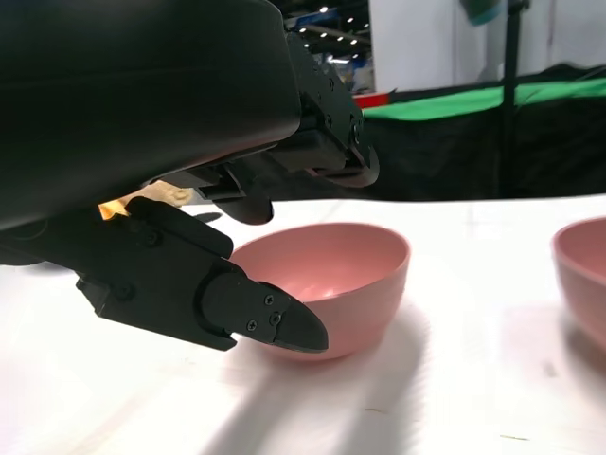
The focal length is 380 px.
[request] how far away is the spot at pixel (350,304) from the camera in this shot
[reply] 0.187 meters.
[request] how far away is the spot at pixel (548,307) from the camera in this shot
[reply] 0.247 meters.
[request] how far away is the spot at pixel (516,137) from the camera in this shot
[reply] 0.746 meters.
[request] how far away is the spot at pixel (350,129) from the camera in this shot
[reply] 0.139 meters.
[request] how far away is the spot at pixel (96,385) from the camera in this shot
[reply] 0.233 meters.
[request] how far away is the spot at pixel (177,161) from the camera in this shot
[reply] 0.073 meters.
